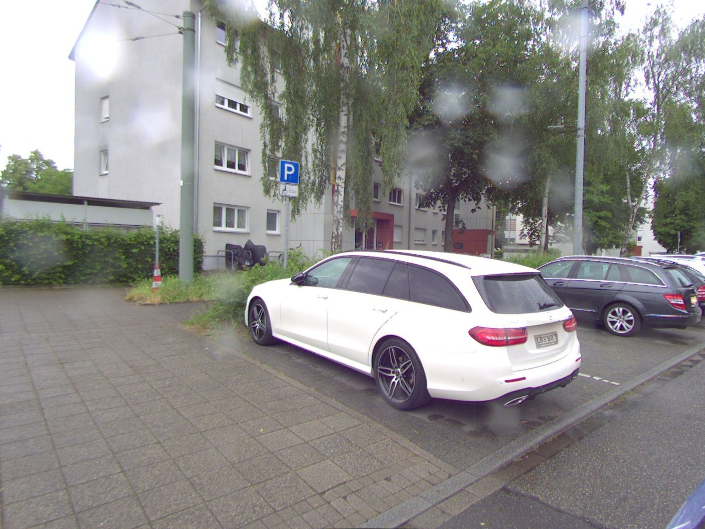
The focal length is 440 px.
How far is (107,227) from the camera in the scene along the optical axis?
1266 centimetres

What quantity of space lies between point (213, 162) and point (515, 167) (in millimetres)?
16166

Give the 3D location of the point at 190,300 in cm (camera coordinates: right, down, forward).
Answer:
(-357, 76, 979)

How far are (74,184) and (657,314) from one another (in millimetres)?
27509

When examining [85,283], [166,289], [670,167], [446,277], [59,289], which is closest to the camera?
[446,277]

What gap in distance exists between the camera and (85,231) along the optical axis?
12174 millimetres

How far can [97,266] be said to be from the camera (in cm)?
1198

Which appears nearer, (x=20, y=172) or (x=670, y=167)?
(x=670, y=167)

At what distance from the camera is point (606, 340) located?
7538 millimetres

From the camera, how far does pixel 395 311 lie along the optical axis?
4320mm

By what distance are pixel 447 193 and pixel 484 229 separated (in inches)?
547

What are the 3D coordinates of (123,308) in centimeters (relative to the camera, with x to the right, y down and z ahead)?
(-444, 82, 866)

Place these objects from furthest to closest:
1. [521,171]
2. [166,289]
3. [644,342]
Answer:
[521,171]
[166,289]
[644,342]

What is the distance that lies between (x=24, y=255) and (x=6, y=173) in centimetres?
7172

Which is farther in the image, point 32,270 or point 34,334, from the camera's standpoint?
point 32,270

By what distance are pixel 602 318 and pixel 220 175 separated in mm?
16331

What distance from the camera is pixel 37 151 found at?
227ft

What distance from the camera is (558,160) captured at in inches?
899

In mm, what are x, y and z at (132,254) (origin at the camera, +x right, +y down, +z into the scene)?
(-6277, -287, 12766)

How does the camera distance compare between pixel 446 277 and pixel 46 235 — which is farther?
pixel 46 235

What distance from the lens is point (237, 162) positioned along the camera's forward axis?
20585 millimetres

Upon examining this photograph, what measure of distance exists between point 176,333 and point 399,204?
87.4 ft

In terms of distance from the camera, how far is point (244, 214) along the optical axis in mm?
21370
